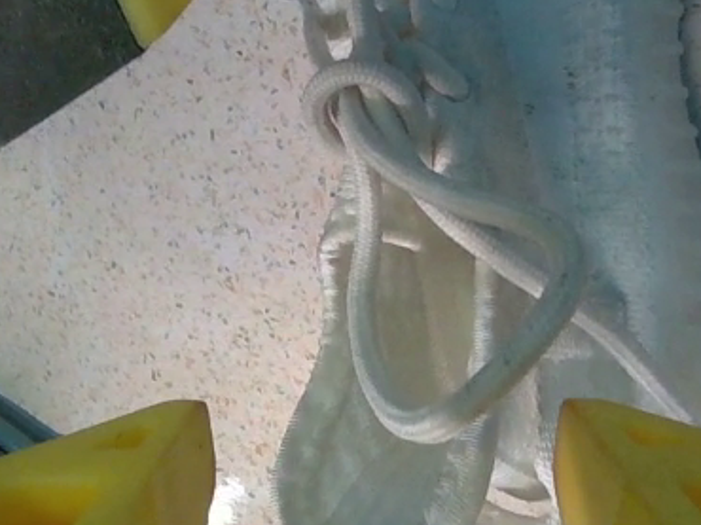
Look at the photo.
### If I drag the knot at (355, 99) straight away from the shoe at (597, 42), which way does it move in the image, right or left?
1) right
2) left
2

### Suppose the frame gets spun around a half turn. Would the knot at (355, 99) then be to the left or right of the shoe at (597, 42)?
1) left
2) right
2

